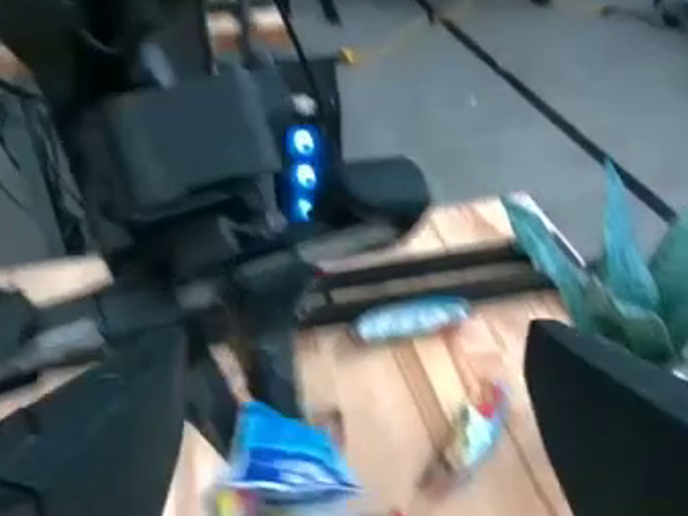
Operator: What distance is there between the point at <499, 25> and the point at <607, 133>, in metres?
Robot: 1.52
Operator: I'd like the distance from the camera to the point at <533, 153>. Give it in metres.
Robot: 2.76
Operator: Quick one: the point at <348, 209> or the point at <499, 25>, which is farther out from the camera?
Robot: point at <499, 25>
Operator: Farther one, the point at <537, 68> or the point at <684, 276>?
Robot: point at <537, 68>
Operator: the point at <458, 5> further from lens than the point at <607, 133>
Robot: Yes.
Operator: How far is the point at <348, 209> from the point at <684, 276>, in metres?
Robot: 0.32
